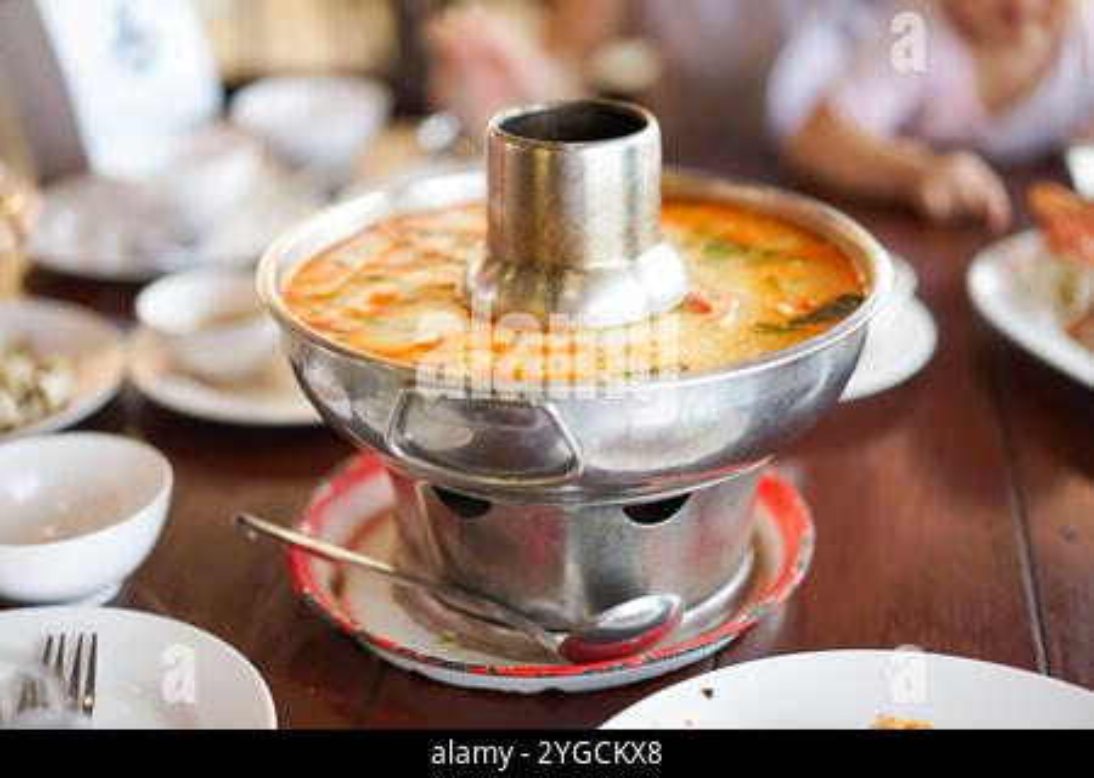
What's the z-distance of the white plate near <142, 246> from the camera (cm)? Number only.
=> 123.2
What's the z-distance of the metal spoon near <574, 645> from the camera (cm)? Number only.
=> 80.1
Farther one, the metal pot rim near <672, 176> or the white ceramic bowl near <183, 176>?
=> white ceramic bowl
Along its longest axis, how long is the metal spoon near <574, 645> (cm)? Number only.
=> 17.6
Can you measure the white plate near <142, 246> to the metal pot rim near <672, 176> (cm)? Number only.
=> 41.2
